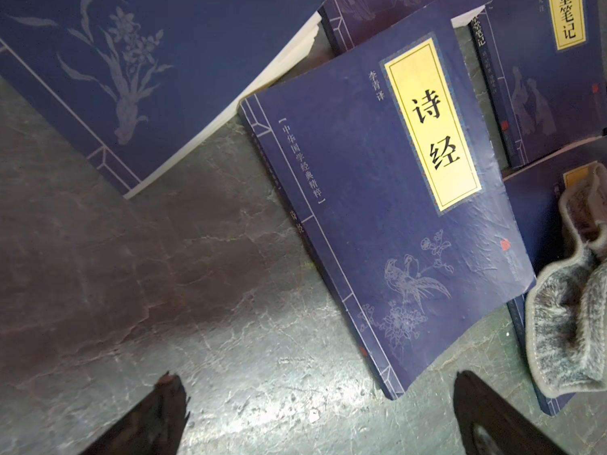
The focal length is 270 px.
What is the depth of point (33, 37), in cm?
11.5
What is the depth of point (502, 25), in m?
0.22
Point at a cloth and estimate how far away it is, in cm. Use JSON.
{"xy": [597, 336], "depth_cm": 19.4}
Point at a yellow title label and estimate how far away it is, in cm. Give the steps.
Position in the image: (416, 78)
Endpoints: (409, 133), (458, 117)
Span in pixels = √((458 − 409)² + (133 − 117)²) = 52 px
Actual span ≈ 3.3 cm
Depth = focal length × actual span / span in pixels = 270 × 3.3 / 52 = 17.1 cm
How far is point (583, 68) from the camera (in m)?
0.25
